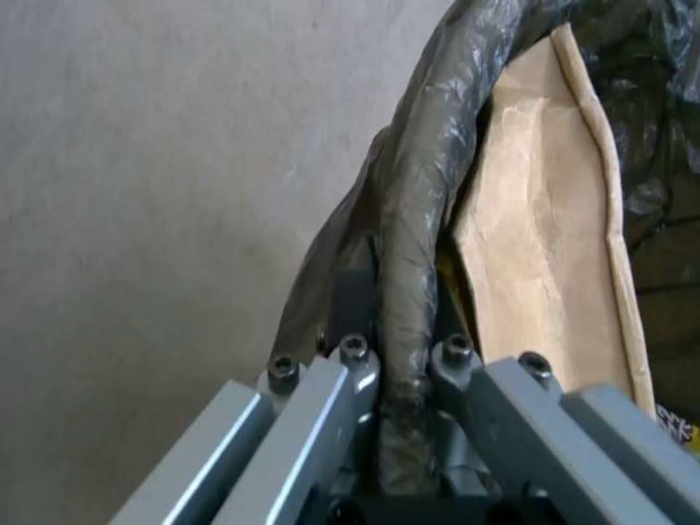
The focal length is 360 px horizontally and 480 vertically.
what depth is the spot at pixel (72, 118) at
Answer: 39 cm.
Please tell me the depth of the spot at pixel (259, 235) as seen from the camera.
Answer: 46 cm.
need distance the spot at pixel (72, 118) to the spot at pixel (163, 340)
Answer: 22 cm.
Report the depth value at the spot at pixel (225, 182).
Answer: 46 cm.
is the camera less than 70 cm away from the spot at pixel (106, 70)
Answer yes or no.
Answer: Yes.
